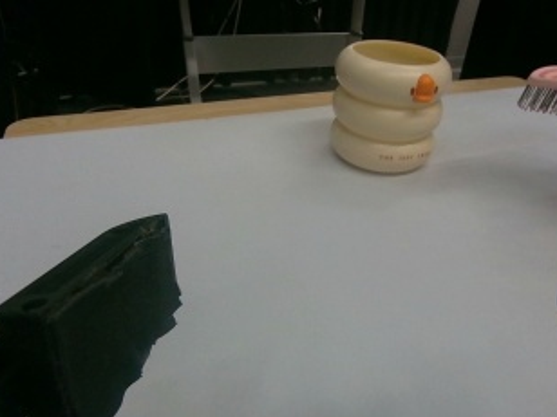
<question>gripper aperture needed for the cup?</question>
<answer>0.096 m.</answer>
